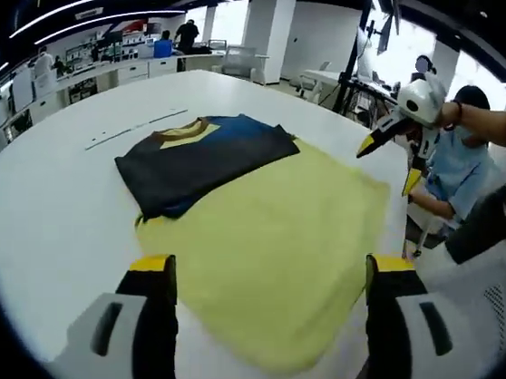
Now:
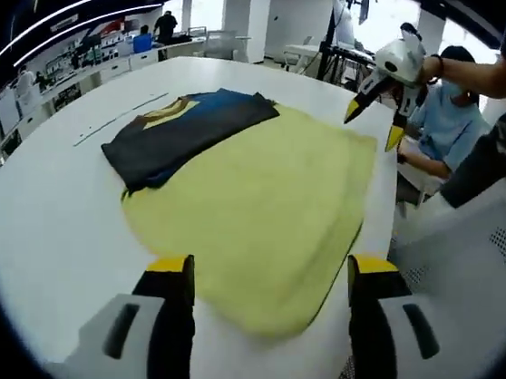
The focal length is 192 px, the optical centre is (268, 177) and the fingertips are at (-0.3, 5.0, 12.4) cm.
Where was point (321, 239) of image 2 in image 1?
[334, 286]
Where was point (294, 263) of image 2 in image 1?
[308, 308]
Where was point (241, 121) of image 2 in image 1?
[262, 155]
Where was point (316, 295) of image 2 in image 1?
[326, 337]
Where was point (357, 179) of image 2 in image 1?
[370, 228]
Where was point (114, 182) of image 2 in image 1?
[127, 202]
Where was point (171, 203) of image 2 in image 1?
[188, 237]
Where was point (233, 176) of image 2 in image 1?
[252, 216]
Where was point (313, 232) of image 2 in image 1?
[327, 279]
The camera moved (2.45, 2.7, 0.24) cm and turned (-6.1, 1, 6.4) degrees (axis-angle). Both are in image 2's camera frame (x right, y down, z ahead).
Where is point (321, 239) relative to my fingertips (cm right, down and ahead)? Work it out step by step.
In image 1: (334, 286)
Lens distortion: too large to triangulate
Depth ≈ 18.2 cm
Right of the camera ≈ 5.3 cm
Down from the camera ≈ 6.3 cm
Offset = (right, down, depth) - fingertips = (5.3, 6.3, 18.2) - (-0.3, 5.0, 12.4) = (5.6, 1.3, 5.8) cm
Between the fingers? no
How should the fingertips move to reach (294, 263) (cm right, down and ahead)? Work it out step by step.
In image 1: (308, 308)
Lens distortion: too large to triangulate
Depth ≈ 16.1 cm
Right of the camera ≈ 2.3 cm
Down from the camera ≈ 7.8 cm
Offset = (right, down, depth) - fingertips = (2.3, 7.8, 16.1) - (-0.3, 5.0, 12.4) = (2.6, 2.8, 3.7) cm
Between the fingers? no
